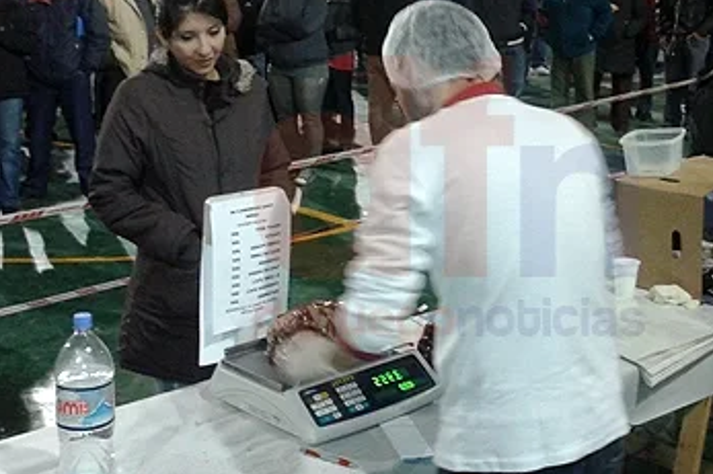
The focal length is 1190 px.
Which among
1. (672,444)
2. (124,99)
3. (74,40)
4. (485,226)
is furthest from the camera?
(74,40)

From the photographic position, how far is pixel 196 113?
270 centimetres

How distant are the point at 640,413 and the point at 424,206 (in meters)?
1.09

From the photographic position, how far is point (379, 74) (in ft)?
24.7

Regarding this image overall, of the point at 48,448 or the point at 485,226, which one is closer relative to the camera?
the point at 485,226

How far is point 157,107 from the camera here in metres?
2.67

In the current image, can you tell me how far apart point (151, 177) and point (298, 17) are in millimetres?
4349

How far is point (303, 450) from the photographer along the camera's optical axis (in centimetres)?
223

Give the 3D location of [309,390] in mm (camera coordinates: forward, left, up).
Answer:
(2277, 88, -291)

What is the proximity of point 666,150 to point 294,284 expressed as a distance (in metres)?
2.79

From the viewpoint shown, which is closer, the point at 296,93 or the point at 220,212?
the point at 220,212

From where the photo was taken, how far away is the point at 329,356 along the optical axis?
2355mm

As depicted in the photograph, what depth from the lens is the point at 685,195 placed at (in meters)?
2.85

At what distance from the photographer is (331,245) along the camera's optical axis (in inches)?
245

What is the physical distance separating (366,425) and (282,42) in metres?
4.99

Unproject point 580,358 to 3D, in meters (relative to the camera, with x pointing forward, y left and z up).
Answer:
(1.87, -0.35, -0.19)

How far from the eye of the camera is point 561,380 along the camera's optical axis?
6.05 ft

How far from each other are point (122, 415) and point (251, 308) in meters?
0.35

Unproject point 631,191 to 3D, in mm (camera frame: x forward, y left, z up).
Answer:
(2966, -695, 114)

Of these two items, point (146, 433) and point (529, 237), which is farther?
point (146, 433)

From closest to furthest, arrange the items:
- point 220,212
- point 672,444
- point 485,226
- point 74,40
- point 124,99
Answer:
1. point 485,226
2. point 220,212
3. point 124,99
4. point 672,444
5. point 74,40

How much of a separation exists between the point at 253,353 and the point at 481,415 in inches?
27.0

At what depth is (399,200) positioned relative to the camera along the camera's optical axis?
181 centimetres
